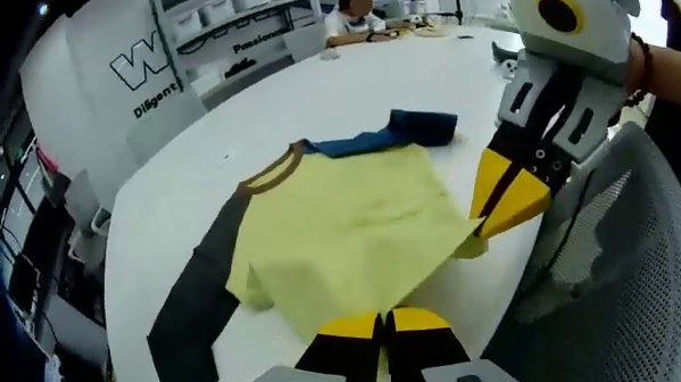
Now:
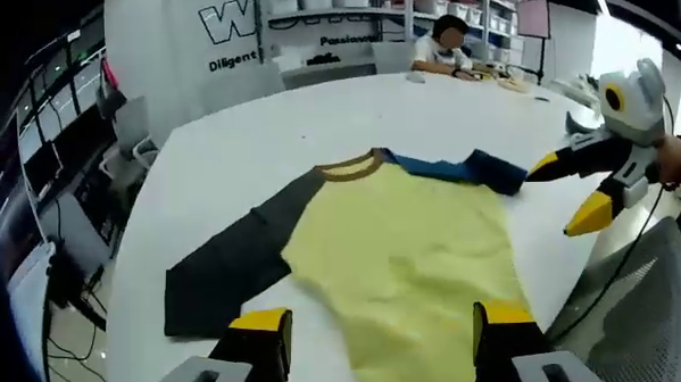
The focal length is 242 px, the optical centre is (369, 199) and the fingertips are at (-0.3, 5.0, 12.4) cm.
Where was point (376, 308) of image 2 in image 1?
[326, 305]
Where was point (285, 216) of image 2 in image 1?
[223, 246]
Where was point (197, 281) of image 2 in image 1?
[172, 338]
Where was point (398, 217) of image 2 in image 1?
[327, 208]
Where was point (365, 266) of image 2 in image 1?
[305, 268]
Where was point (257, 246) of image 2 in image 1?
[209, 284]
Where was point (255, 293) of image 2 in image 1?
[219, 332]
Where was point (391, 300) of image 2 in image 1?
[338, 292]
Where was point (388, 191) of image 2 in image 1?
[313, 183]
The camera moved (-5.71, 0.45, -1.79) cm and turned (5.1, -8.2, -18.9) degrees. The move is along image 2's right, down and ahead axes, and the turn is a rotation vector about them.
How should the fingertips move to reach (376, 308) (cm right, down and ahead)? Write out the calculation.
In image 1: (326, 305)
Lens distortion: too large to triangulate
Estimated depth ≈ 23.0 cm
Right of the camera ≈ 0.8 cm
Down from the camera ≈ 11.2 cm
From the fingertips = (right, down, depth) - fingertips = (0.8, 11.2, 23.0) - (-0.3, 5.0, 12.4) = (1.1, 6.2, 10.6) cm
If I closed now, would that point be between the fingertips? no
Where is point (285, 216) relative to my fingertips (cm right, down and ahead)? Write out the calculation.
In image 1: (223, 246)
Lens distortion: too large to triangulate
Estimated depth ≈ 34.3 cm
Right of the camera ≈ -12.3 cm
Down from the camera ≈ 2.5 cm
From the fingertips = (right, down, depth) - fingertips = (-12.3, 2.5, 34.3) - (-0.3, 5.0, 12.4) = (-12.0, -2.5, 21.9) cm
If I closed now, would that point be between the fingertips? no
